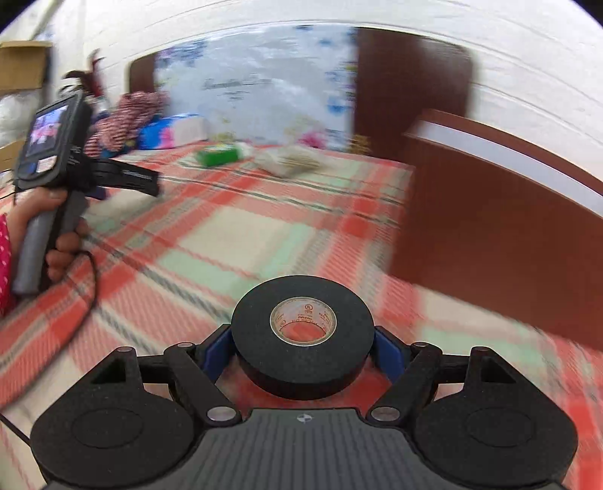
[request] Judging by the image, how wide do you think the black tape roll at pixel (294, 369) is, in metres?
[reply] Close to 0.061 m.
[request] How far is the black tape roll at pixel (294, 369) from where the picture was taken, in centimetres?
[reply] Somewhere near 10.3 cm.
